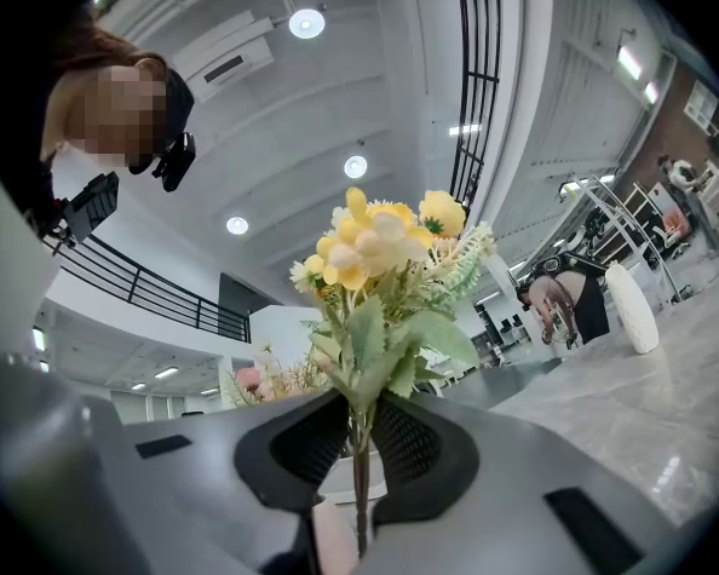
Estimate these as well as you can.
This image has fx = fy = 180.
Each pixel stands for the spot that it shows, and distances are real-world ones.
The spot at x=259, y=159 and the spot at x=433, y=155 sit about 187 in from each other.
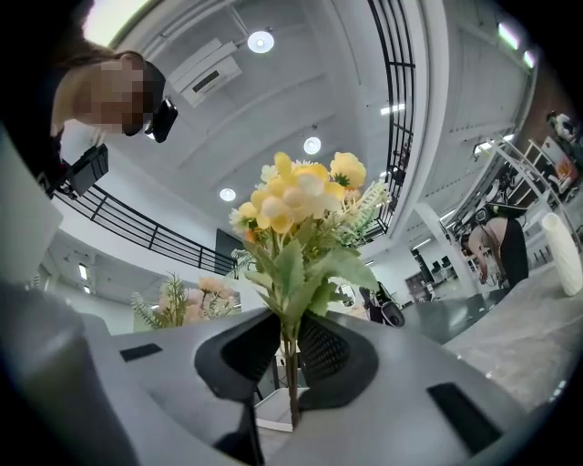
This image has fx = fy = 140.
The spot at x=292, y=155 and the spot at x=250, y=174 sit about 67 in from each other.
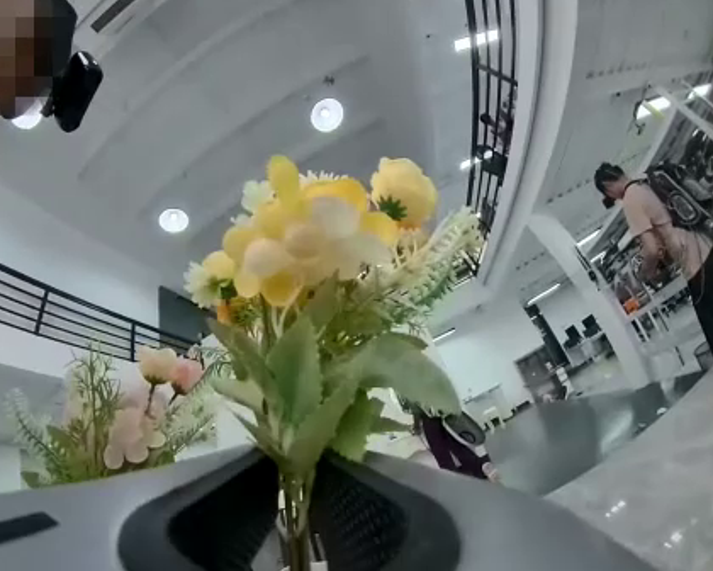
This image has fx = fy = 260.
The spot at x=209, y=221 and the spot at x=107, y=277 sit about 98 in from each other.
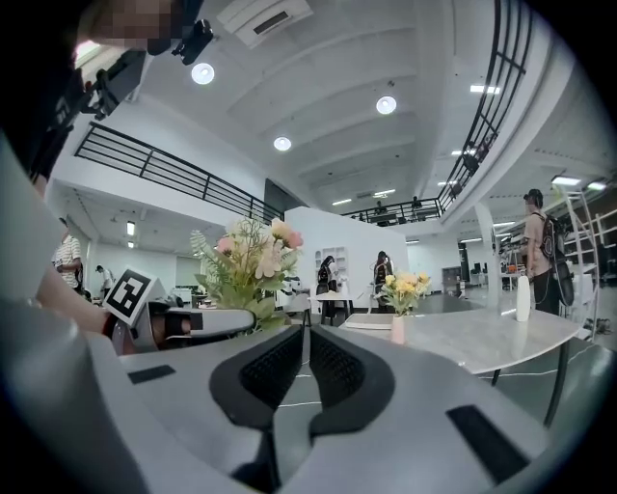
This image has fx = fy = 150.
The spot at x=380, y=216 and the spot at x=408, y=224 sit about 43 in from each other.
